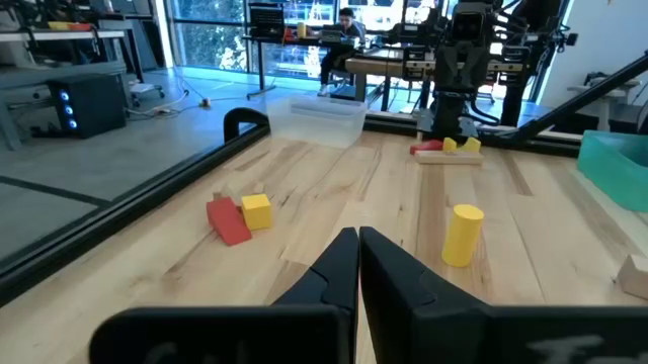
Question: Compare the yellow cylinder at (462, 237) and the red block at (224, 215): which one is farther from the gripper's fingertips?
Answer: The red block.

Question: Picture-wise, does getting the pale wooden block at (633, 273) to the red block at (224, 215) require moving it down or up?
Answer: Up.

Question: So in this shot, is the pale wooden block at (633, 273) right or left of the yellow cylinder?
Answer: Right.

